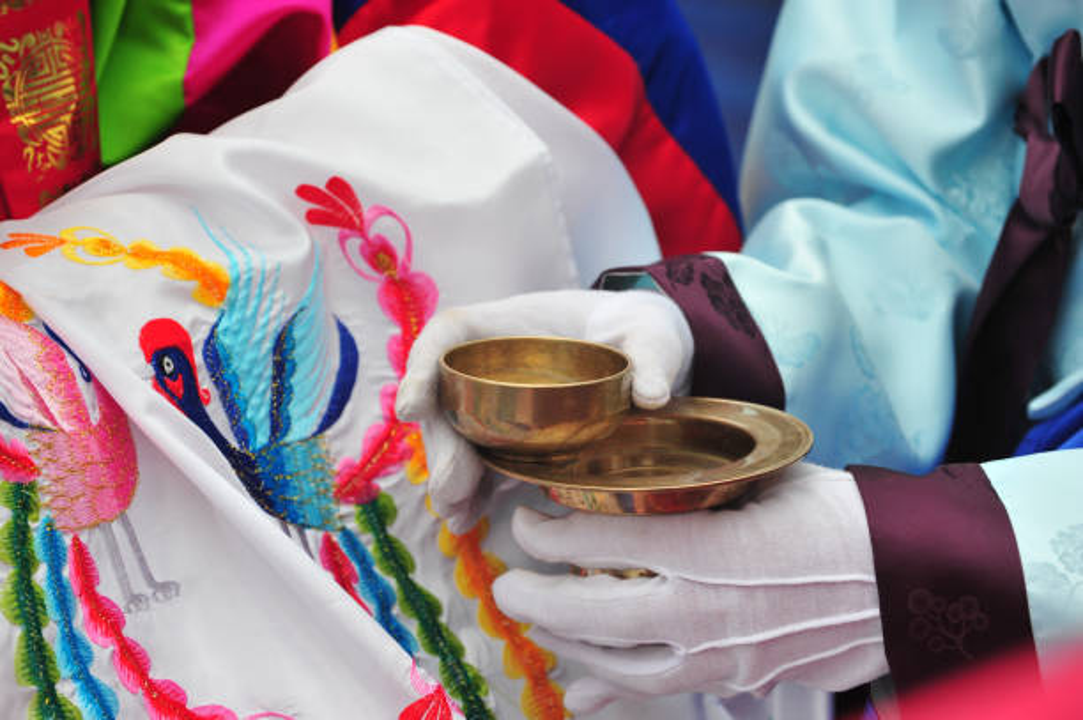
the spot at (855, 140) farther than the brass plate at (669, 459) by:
0.18 metres
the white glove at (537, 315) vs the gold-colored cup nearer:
the gold-colored cup
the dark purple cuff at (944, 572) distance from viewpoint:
0.65 metres
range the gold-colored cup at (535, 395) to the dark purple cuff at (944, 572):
0.19 metres
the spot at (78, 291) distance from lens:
0.63 metres
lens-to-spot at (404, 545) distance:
0.69 metres
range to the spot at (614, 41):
0.85 metres
